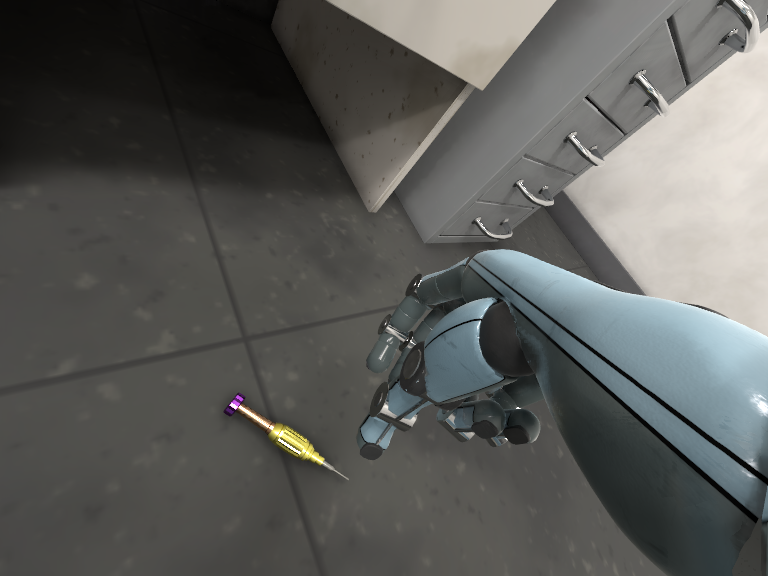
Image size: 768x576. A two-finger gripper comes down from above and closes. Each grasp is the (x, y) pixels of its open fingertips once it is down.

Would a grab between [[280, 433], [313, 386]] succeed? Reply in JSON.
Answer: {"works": false, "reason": "finger_hits_object"}

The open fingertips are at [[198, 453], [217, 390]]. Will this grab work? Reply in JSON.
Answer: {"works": false, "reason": "slips"}

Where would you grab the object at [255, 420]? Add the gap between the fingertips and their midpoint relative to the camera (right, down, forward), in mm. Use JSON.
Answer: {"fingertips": [[276, 464], [299, 423]], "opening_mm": 40, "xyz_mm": [-86, 140, 298]}

